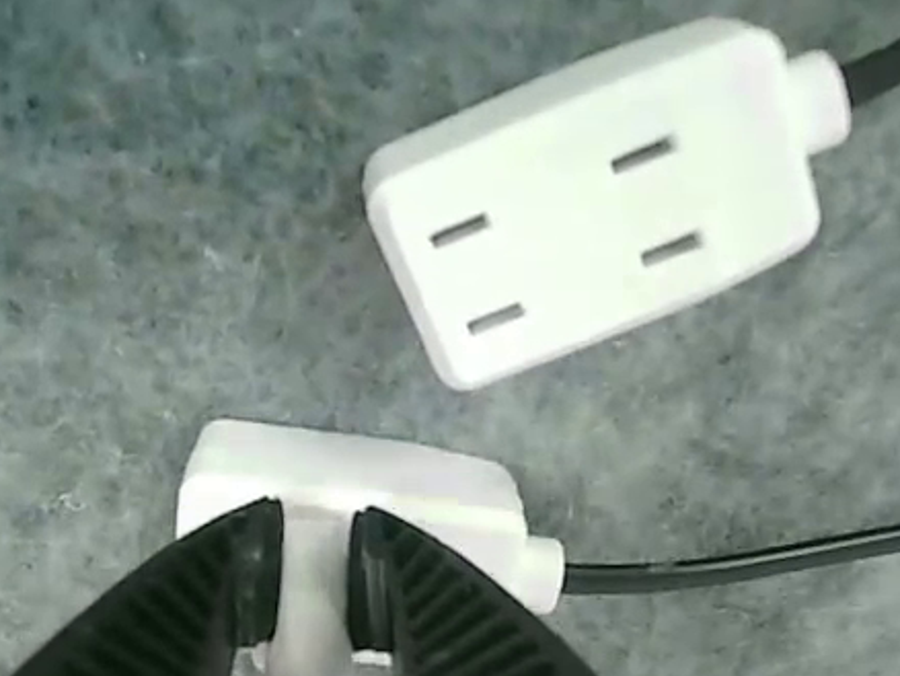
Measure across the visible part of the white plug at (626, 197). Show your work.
True size ≈ 3.1 cm
Opposite edges: (572, 66), (674, 311)
Apparent size = √((674 - 572)² + (311 - 66)²) = 265 px
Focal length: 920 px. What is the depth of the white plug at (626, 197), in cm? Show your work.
Distance = focal length · true size / apparent size = 920 · 3.1 / 265 = 10.8 cm
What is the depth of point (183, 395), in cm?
13.5
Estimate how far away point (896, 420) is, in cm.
13.7
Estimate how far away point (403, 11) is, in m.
0.112
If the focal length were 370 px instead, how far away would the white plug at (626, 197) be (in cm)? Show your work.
Distance = focal length · true size / apparent size = 370 · 3.1 / 265 = 4.3 cm
